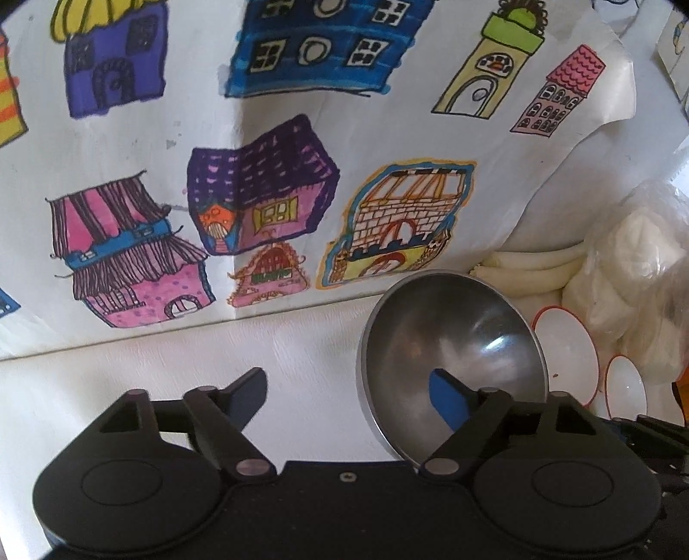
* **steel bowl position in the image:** column 452, row 357
